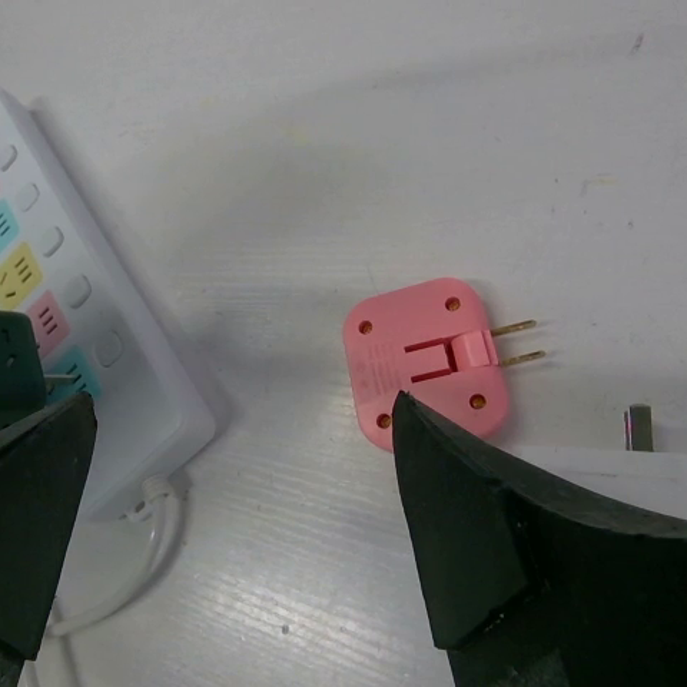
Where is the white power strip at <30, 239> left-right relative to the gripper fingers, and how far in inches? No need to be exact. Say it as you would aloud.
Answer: five inches to the left
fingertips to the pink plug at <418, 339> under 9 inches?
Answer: yes
